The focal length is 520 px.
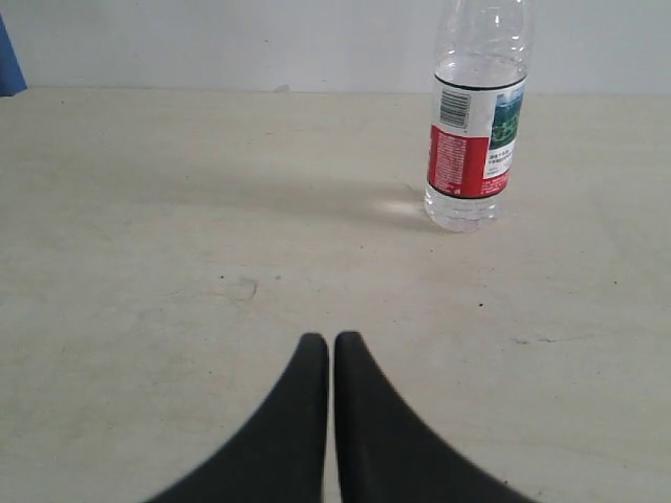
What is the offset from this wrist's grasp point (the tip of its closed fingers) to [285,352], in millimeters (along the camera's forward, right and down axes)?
(218, -31, 49)

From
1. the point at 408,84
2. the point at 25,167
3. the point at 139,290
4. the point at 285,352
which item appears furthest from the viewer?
the point at 408,84

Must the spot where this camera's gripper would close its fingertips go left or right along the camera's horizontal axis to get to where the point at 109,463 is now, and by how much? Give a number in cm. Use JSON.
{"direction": "left", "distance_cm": 12.2}

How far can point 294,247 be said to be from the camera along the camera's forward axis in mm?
426

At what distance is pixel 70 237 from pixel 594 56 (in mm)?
581

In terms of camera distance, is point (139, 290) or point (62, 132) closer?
point (139, 290)

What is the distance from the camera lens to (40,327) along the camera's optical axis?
370 mm

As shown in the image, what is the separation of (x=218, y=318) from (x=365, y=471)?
31.4cm

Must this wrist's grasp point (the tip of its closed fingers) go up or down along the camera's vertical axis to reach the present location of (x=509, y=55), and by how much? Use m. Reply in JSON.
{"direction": "up", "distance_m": 0.147}

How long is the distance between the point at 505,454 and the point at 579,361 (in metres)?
0.084

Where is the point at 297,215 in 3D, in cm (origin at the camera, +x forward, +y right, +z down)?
(46.4, -3.3, -1.2)

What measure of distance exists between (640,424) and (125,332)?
0.323 m

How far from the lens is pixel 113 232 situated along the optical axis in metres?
0.459

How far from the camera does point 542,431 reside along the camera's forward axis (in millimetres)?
285

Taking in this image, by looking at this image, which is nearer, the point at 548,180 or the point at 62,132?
the point at 548,180

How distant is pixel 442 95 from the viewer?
37.0 centimetres

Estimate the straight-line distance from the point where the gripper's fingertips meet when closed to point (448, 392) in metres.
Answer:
0.209

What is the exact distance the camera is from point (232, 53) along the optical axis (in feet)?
2.203

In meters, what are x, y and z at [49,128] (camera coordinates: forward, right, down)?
(0.644, -0.350, -0.124)

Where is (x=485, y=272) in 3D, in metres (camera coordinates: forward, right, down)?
(0.388, 0.114, 0.033)

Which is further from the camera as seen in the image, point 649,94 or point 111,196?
point 649,94

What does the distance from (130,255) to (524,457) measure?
1.070 feet

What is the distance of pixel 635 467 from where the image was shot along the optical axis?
265mm

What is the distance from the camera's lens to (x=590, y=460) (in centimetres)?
27.0

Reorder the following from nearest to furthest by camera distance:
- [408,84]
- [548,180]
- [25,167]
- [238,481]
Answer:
[238,481] → [548,180] → [25,167] → [408,84]

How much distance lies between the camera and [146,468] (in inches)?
11.05

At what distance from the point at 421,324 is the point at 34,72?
27.21 inches
